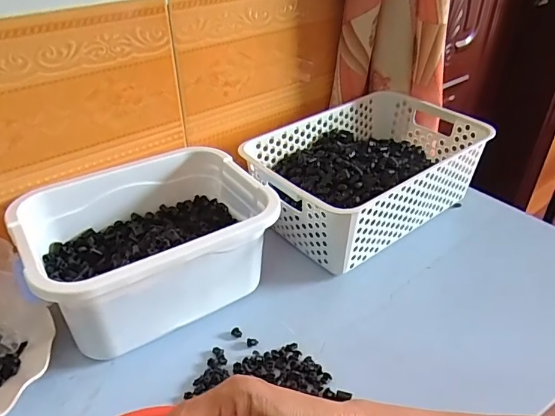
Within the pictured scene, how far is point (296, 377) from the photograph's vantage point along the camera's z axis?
438 mm

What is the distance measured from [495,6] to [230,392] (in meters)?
1.265

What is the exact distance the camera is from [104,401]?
0.425 m

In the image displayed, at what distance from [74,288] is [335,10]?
507mm

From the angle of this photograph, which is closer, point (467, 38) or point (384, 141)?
point (384, 141)

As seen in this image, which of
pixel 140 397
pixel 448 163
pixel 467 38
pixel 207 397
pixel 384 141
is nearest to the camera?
pixel 207 397

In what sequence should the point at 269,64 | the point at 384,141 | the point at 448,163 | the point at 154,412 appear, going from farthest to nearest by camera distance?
1. the point at 384,141
2. the point at 269,64
3. the point at 448,163
4. the point at 154,412

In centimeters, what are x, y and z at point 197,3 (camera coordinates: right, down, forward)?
(-9.1, -23.3, 51.8)

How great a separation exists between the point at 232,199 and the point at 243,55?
0.191 metres

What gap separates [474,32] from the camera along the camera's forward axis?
1.171 m

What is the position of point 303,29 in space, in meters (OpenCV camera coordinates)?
(0.037, -0.248, 0.631)

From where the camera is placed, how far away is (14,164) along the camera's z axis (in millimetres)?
478

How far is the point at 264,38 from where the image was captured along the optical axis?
0.601 m

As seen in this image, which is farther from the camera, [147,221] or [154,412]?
[147,221]

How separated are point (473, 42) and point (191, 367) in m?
1.120

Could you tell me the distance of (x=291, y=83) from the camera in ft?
2.186

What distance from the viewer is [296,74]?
2.177 ft

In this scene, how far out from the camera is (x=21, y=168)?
1.587 feet

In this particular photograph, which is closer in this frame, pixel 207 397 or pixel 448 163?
pixel 207 397

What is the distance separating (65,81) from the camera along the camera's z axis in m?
0.472

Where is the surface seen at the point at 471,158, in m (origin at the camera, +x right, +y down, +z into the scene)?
(0.258, -0.066, 0.604)

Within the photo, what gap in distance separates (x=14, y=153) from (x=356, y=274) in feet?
1.328

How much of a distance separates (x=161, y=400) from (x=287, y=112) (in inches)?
17.03
